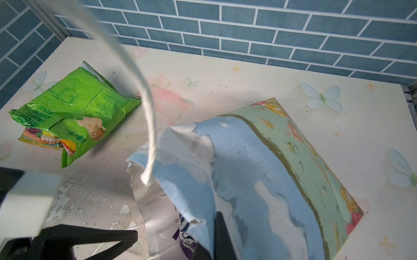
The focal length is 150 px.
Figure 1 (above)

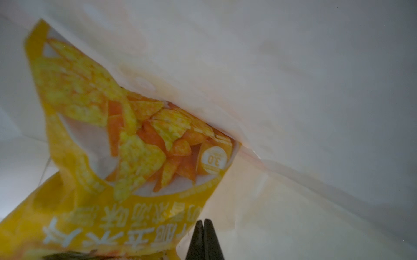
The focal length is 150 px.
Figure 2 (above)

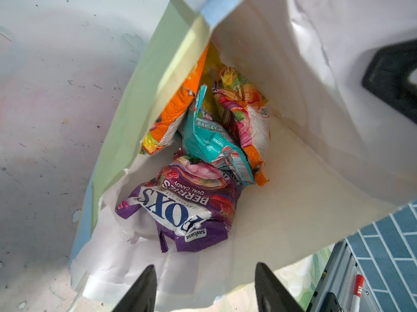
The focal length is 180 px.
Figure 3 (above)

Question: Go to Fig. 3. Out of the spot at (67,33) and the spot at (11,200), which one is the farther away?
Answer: The spot at (67,33)

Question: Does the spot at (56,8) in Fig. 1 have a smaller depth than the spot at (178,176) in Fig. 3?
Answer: No

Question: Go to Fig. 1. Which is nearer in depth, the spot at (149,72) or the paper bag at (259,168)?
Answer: The paper bag at (259,168)

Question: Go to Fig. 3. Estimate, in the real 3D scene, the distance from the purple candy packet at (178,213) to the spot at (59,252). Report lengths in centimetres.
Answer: 12.8 cm

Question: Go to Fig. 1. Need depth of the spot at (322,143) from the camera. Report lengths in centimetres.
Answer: 35.4 cm

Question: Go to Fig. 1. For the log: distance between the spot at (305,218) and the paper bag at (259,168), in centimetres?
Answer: 6.0 cm

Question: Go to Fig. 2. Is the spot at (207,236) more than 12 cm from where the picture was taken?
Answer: No

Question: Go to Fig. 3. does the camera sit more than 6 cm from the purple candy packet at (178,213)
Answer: Yes

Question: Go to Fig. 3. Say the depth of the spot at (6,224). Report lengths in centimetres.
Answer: 14.7 cm

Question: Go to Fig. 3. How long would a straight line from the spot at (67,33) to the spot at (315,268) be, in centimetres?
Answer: 62.3 cm

